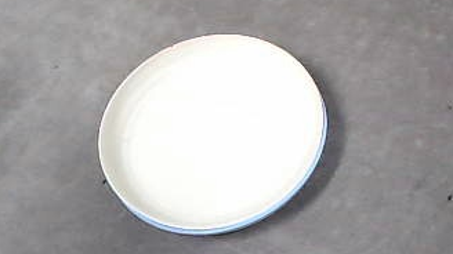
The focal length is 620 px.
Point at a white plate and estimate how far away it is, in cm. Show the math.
Pixel: (213, 130)
Edge pixels: (114, 193), (310, 75)
Apparent size = √((310 - 114)² + (193 - 75)²) = 229 px
True size ≈ 19.7 cm
Distance from the camera = focal length · true size / apparent size = 620 · 19.7 / 229 = 53.3 cm
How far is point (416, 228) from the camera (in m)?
0.468
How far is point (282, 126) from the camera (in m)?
0.540
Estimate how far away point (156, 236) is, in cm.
52.9
